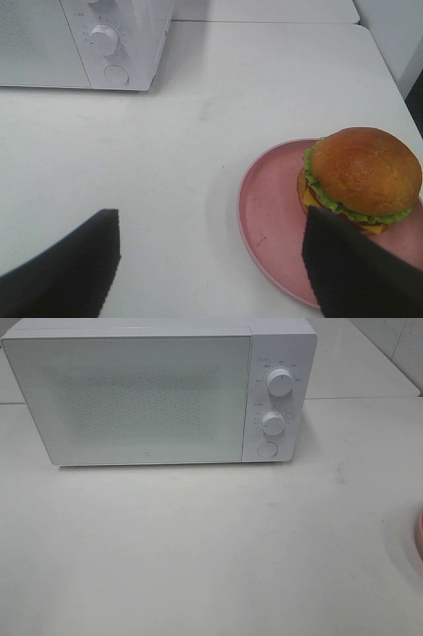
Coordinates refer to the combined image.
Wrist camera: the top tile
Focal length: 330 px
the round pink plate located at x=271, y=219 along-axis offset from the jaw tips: 22.9 cm.
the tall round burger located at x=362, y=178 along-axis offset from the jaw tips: 18.3 cm.
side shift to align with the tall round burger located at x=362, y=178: 14.8 cm to the right.
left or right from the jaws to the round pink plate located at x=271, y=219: Right.
